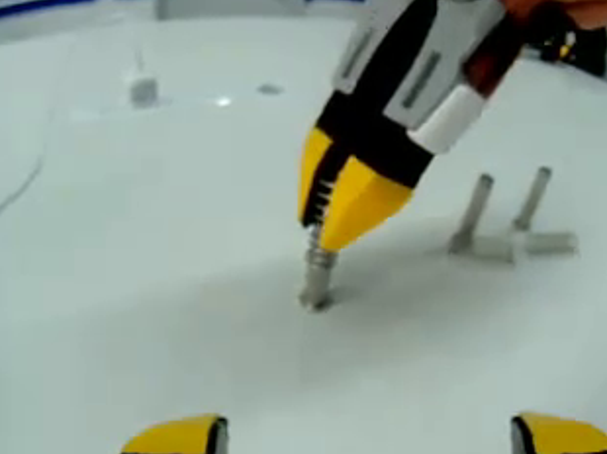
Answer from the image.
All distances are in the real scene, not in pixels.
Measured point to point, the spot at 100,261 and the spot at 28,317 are 0.062 meters apart.
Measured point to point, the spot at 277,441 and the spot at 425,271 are 0.153 meters apart.
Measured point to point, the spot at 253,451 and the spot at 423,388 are 0.091 meters apart.
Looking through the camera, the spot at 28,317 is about 0.200 meters away.
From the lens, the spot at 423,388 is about 0.194 meters away.
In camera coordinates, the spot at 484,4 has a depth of 0.131 meters.
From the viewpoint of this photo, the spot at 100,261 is 0.244 meters away.
